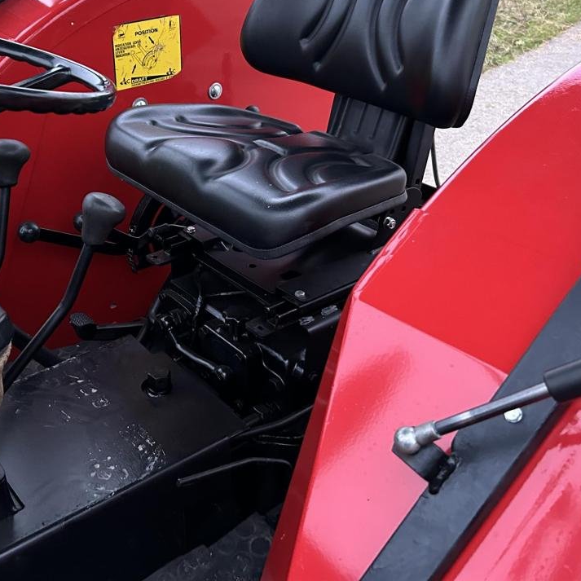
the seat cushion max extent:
42 cm
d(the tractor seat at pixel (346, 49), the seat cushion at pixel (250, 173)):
35 cm
